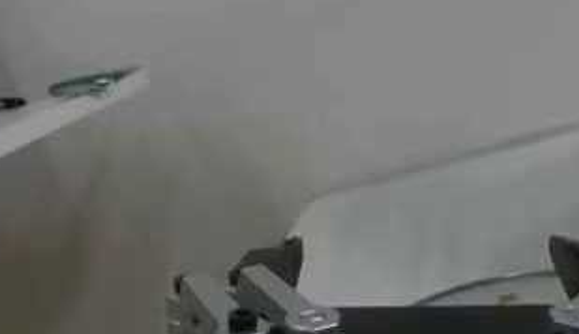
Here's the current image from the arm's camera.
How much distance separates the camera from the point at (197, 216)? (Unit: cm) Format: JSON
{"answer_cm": 82.9}
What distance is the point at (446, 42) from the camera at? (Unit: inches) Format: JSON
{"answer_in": 26.0}
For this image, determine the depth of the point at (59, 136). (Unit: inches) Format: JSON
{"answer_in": 33.3}
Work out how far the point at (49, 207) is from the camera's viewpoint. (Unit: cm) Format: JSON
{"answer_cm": 88.6}
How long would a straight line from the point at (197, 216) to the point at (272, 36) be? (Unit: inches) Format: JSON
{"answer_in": 10.2}
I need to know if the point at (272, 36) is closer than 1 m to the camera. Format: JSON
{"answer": true}
